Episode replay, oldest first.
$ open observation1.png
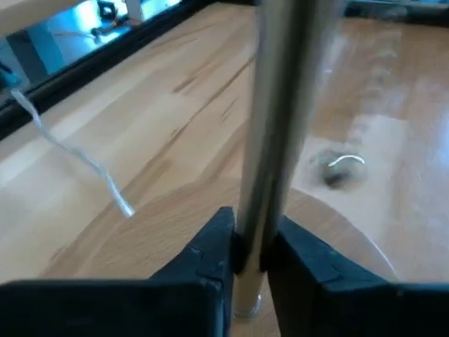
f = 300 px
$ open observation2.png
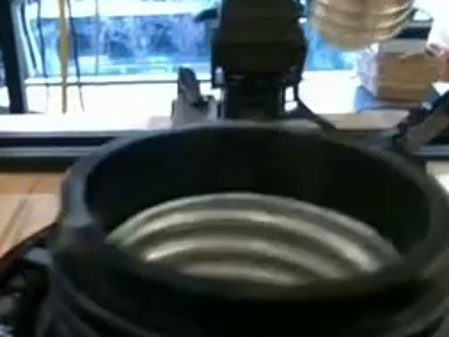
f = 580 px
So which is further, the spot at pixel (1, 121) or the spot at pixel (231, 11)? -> spot at pixel (1, 121)
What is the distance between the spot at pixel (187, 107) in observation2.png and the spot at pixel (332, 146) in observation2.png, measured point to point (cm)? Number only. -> 60.5
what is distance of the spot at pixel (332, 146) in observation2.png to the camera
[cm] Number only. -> 9.0
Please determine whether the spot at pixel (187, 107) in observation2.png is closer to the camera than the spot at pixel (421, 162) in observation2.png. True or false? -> false
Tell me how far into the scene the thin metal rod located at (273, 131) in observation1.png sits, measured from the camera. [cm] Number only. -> 5.9
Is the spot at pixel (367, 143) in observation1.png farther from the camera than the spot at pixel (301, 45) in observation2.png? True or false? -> false
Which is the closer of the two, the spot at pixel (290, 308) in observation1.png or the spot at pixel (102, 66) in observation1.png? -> spot at pixel (290, 308) in observation1.png
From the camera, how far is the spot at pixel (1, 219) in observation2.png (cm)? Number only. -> 49.2
